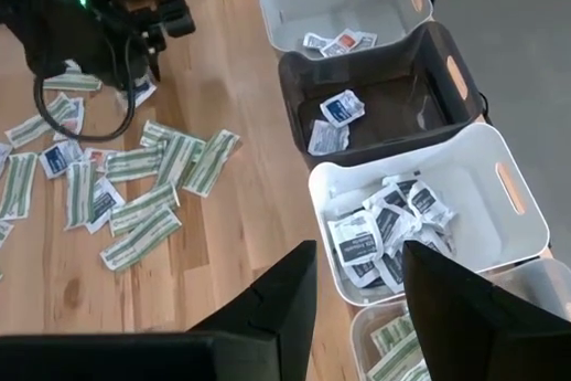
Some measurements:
> Relative to the gripper, is the dark bin @ (x=413, y=93) on the left?
(A) No
(B) Yes
(A)
> How far is the white bin @ (x=501, y=182) laterally from where the fingertips are?
(A) 16.1 cm to the left
(B) 16.1 cm to the right
(B)
> To point directly at the dark bin @ (x=413, y=93), which way does the arm need to shift in the wrist camera view, upward or downward?
(A) up
(B) down
(A)
